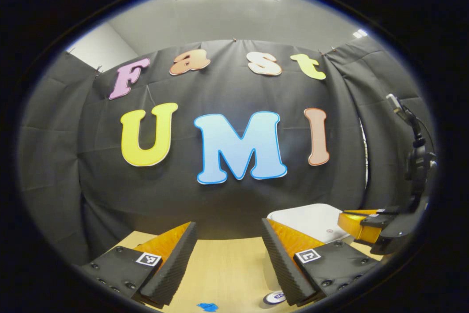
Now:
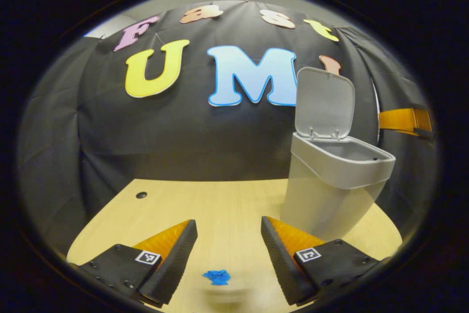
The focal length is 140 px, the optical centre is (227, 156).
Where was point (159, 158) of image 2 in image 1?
[156, 221]
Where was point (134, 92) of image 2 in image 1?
[130, 159]
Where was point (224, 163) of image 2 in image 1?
[215, 228]
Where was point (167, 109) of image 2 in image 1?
[161, 180]
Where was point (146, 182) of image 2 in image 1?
[145, 235]
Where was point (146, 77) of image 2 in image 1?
[140, 145]
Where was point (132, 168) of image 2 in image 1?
[131, 222]
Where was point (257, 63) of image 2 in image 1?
[241, 135]
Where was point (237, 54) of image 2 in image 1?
[222, 124]
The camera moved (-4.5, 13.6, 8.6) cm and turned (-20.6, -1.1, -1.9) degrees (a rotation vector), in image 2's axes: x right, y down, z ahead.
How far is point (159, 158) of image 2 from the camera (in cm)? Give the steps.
Same point in image 1: (156, 221)
Lens distortion: too large to triangulate
Depth by eye: about 67.2 cm
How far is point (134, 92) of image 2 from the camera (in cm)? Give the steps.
Same point in image 1: (130, 159)
Lens distortion: too large to triangulate
Depth by eye: about 52.6 cm
